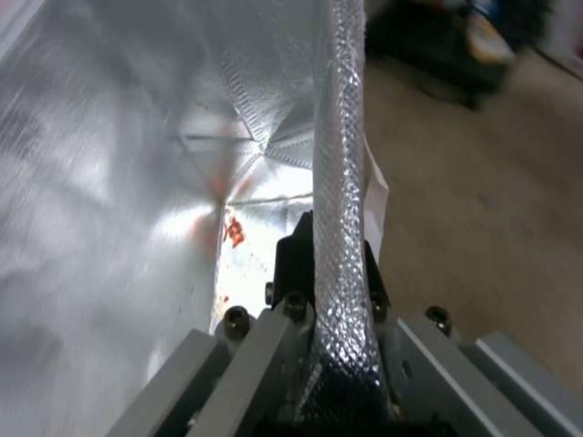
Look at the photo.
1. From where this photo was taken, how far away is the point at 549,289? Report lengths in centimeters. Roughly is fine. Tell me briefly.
The point at 549,289 appears at a camera distance of 50 cm.
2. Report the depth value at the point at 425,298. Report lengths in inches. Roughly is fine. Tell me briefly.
In this image, the depth of the point at 425,298 is roughly 20 in.
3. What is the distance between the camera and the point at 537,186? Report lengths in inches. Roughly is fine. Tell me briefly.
The camera sees the point at 537,186 at a depth of 25 in.
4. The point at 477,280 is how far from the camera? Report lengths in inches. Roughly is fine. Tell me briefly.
The camera sees the point at 477,280 at a depth of 20 in.
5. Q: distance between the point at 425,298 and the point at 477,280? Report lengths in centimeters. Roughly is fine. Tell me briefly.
distance from the point at 425,298 to the point at 477,280 is roughly 10 cm
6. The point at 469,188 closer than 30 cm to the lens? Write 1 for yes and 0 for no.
0
